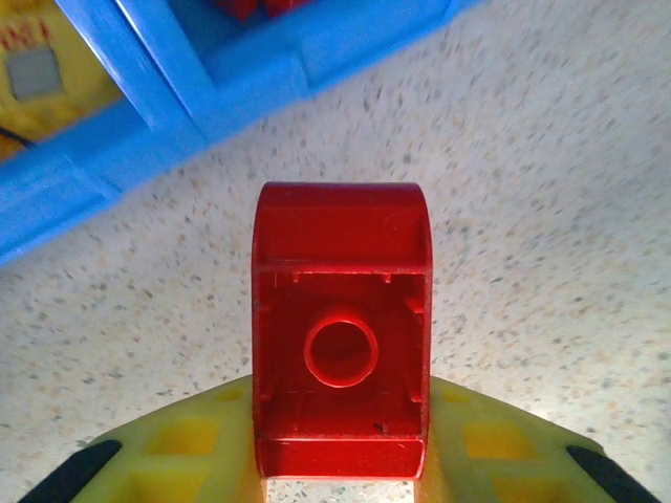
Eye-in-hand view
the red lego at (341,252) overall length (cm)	5.6
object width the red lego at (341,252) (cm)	3.2
